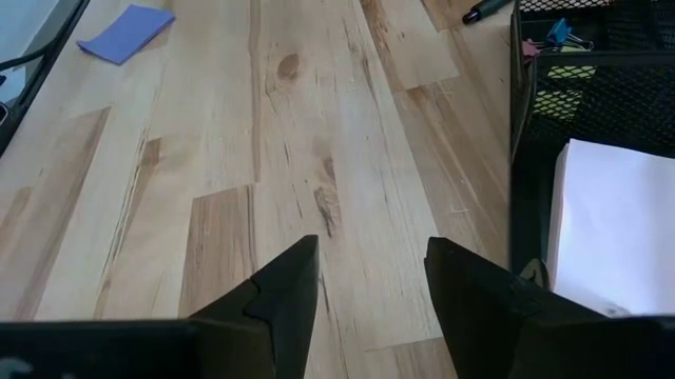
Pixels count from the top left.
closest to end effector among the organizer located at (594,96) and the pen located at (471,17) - The organizer.
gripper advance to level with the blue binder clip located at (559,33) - 5.0 in.
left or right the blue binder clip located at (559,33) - Right.
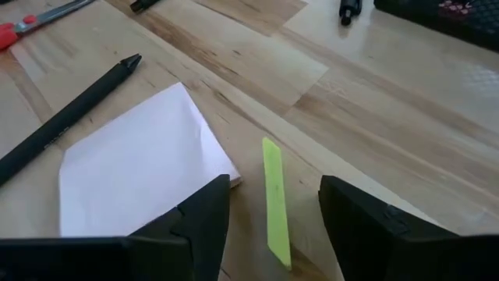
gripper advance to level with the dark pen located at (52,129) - 1.8 in.
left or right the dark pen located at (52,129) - Left.
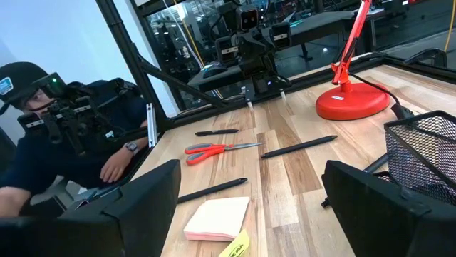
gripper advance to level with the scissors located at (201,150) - 15.6 in.
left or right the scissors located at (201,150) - Left.
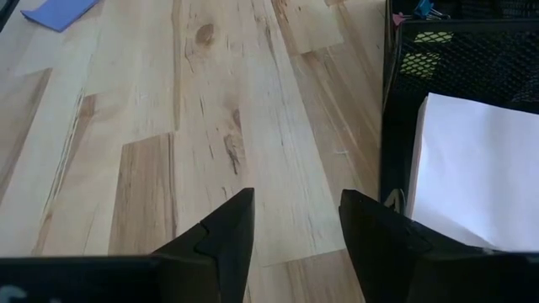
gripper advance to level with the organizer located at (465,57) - 1.7 in.
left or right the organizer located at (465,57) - Right.
